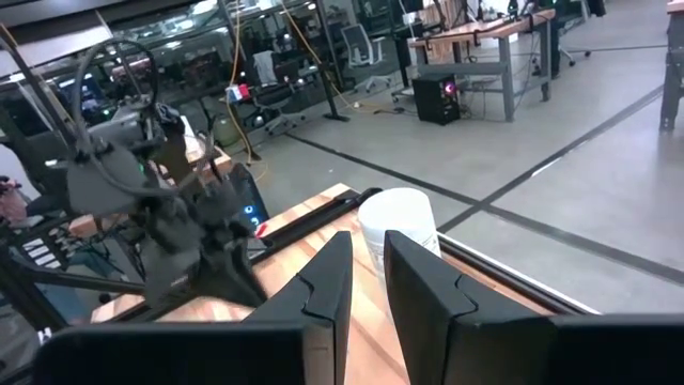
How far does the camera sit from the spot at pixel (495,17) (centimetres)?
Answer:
341cm
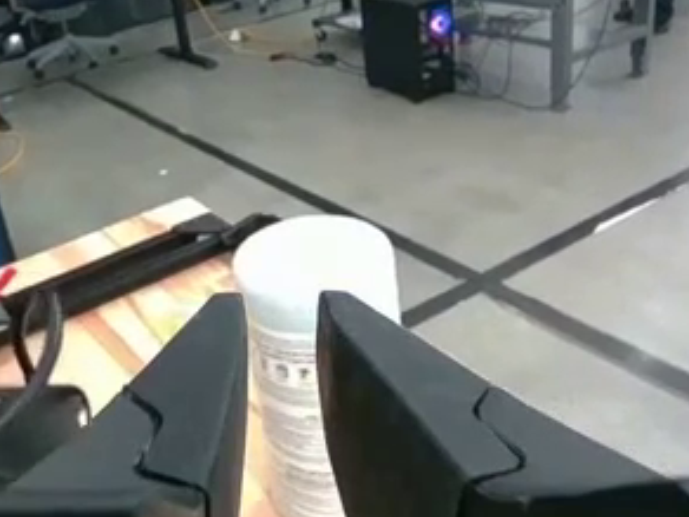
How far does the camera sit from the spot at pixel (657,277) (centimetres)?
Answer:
239cm
